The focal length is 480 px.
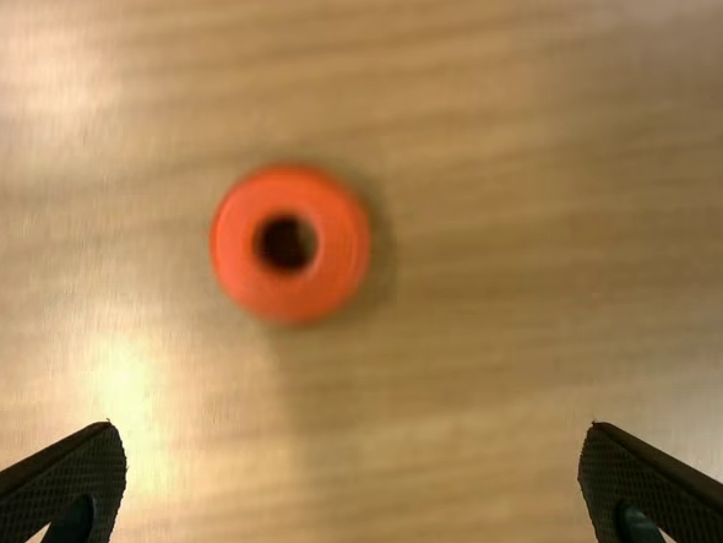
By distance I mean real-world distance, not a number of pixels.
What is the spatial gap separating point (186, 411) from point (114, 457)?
0.180 feet

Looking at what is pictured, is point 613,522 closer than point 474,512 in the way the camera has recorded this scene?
Yes

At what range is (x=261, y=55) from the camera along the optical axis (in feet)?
0.451

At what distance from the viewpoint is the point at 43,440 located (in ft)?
0.478

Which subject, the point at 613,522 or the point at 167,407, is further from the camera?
the point at 167,407

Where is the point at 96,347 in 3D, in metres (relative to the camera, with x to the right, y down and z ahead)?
(-0.082, 0.023, 0.144)

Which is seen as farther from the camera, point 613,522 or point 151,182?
point 151,182

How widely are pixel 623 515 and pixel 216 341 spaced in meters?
0.111

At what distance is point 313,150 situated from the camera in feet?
0.460

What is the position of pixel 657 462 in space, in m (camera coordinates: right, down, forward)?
(0.045, 0.029, 0.073)

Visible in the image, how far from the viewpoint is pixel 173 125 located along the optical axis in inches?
5.46

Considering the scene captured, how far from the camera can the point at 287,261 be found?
0.140 metres

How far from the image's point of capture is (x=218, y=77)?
13.8 cm

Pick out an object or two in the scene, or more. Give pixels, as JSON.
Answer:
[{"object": "loose orange ring", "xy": [343, 253]}]

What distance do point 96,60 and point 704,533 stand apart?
6.79 inches

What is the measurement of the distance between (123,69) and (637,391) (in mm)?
184

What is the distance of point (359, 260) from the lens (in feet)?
0.406

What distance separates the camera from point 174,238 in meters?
0.141
